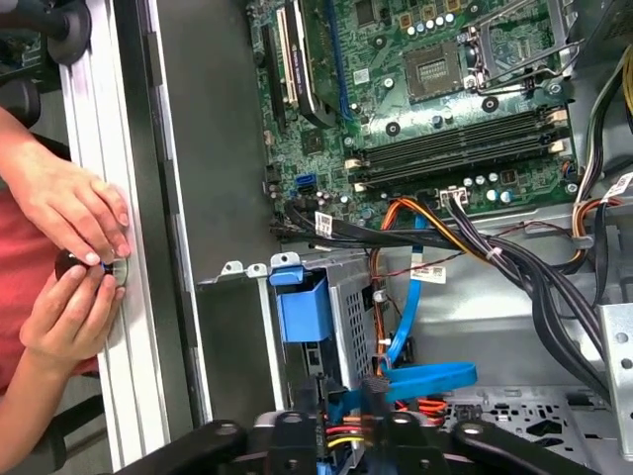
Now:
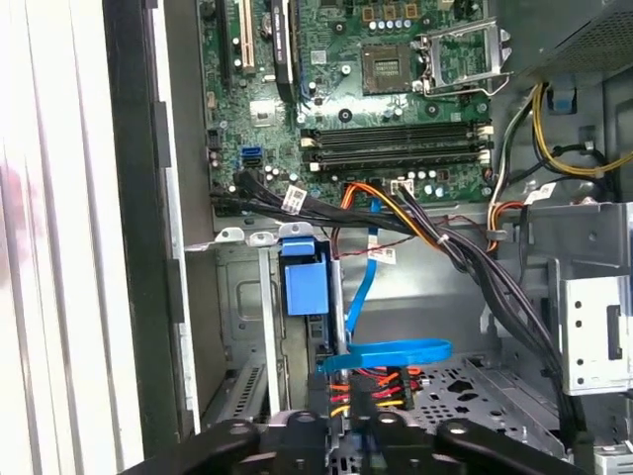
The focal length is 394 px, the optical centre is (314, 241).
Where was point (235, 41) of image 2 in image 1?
[282, 80]
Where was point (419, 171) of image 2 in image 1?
[477, 176]
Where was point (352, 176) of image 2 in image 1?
[399, 192]
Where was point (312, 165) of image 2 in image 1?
[356, 186]
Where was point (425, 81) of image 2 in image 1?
[478, 74]
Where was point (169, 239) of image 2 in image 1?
[182, 275]
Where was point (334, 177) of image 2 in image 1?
[383, 195]
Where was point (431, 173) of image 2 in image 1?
[492, 177]
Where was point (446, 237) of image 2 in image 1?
[498, 250]
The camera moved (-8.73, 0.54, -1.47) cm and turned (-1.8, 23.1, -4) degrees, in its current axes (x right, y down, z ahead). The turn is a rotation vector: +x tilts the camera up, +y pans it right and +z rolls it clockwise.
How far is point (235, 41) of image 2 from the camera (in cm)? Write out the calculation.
In image 1: (282, 80)
Lens distortion: small
Without the rotation = (282, 80) rotated by (1.8, -23.1, 4) degrees = (119, 37)
Shift in x = 119 - 235 = -116 px
Pixels from centre = 119 - 314 = -195 px
Depth = (focal length · move right - pixels from centre · move ahead) / shift = (394 · (-8.73) - (-195) · (-1.47)) / (-116) = (-3439.62 - 286.65) / (-116) = -3726.27 / (-116) = 32.1 cm
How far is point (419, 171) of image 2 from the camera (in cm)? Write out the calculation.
In image 1: (477, 176)
Lens distortion: small
Without the rotation = (477, 176) rotated by (1.8, -23.1, 4) degrees = (314, 174)
Shift in x = 314 - 419 = -105 px
Pixels from centre = 314 - 314 = 0 px
Depth = (focal length · move right - pixels from centre · move ahead) / shift = (394 · (-8.73) - 0 · (-1.47)) / (-105) = (-3439.62 - 0) / (-105) = -3439.62 / (-105) = 32.8 cm
